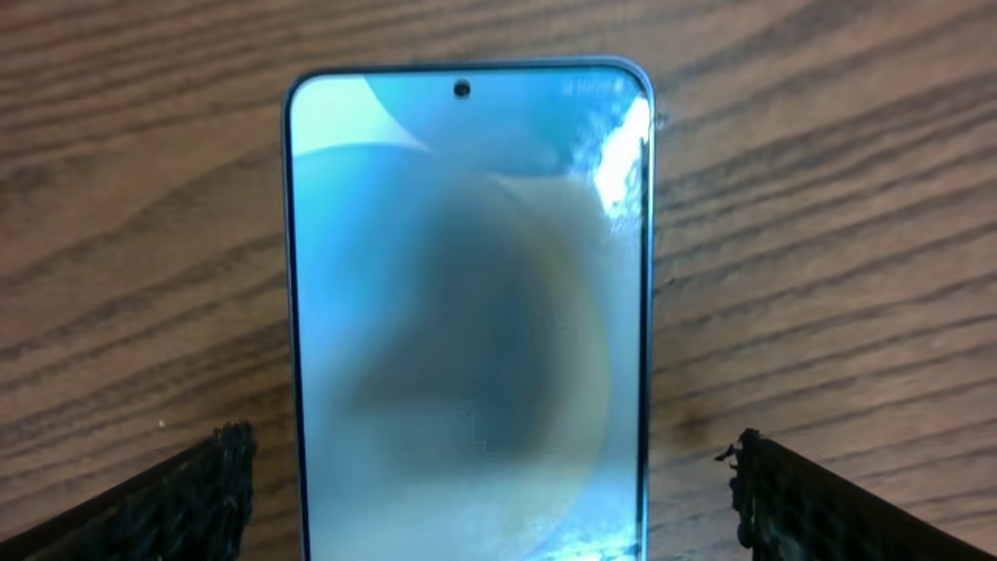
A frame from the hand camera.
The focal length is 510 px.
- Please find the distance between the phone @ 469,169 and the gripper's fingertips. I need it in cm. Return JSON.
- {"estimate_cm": 5.7}
